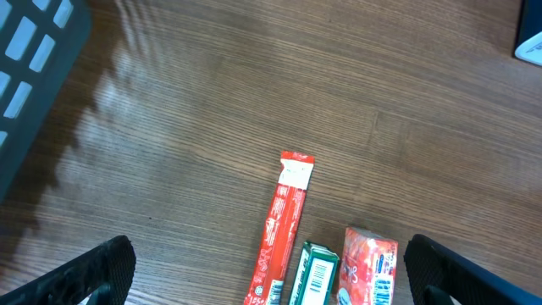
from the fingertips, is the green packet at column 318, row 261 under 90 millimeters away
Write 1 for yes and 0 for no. 0
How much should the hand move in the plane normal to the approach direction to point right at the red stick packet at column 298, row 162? right by 25 millimeters; down by 47 millimeters
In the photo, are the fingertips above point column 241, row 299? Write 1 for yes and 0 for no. 1
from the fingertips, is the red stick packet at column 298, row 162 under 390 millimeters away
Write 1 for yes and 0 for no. 1
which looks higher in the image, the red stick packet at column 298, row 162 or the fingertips the red stick packet at column 298, row 162
